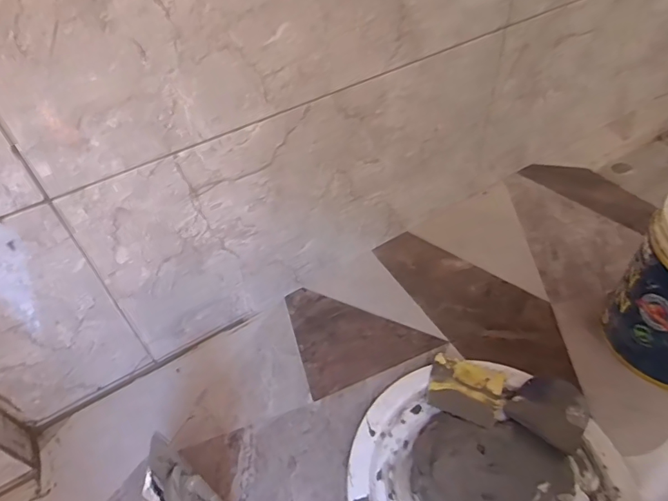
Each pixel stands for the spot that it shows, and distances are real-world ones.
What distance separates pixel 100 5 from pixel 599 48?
79.2 centimetres

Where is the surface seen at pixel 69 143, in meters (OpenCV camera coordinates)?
(-0.231, -0.093, 0.404)

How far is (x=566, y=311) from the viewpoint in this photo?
0.656 m

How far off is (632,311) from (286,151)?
1.509ft

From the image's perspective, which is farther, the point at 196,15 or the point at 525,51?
the point at 525,51

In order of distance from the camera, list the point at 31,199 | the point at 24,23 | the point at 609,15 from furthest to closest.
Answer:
the point at 609,15
the point at 31,199
the point at 24,23

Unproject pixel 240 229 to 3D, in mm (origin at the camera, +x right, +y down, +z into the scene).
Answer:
(-118, -26, 583)

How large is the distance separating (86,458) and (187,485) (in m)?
0.232

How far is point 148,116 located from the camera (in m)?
0.432

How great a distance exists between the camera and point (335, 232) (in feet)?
2.282

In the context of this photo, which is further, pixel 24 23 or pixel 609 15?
pixel 609 15

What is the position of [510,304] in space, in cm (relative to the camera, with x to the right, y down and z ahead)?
(25.9, 8.0, 67.7)

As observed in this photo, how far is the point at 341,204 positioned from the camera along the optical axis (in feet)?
2.188

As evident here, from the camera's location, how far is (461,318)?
2.181ft

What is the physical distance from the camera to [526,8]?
642mm

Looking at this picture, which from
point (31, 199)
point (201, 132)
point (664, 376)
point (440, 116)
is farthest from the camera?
point (440, 116)

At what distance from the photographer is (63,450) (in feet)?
1.868

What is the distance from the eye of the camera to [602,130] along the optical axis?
3.060ft

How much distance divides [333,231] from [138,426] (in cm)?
36.8

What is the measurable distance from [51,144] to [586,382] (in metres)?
0.648

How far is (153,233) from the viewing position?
0.509m

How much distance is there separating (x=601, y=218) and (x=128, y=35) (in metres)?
0.748

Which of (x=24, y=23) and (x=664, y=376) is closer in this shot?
(x=24, y=23)
